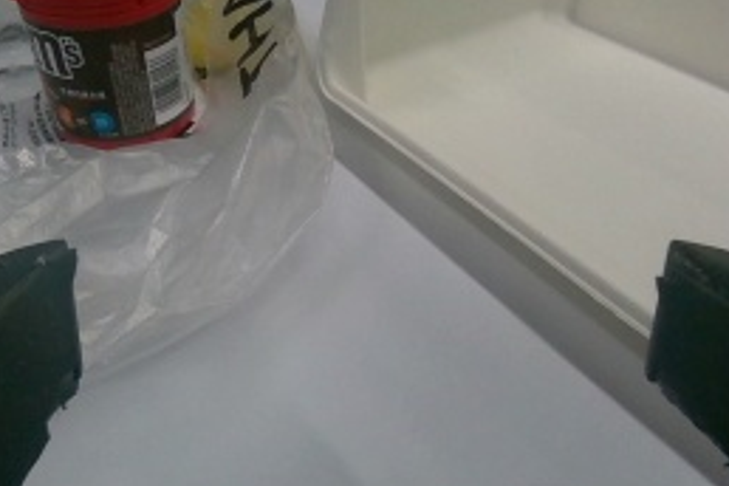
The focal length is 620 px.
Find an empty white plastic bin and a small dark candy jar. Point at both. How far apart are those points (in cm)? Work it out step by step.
Empty white plastic bin: at (614, 114), depth ≈ 29.6 cm
Small dark candy jar: at (103, 35), depth ≈ 23.1 cm
Offset in the image plane ≈ 22.6 cm
Depth offset = 29.6 − 23.1 = 6.5 cm
Distance = √(offset in the image plane² + depth offset²) = √(22.6² + 6.5²) = 23.5 cm
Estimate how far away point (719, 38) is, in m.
0.308
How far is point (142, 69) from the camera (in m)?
0.247
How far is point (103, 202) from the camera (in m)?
0.200
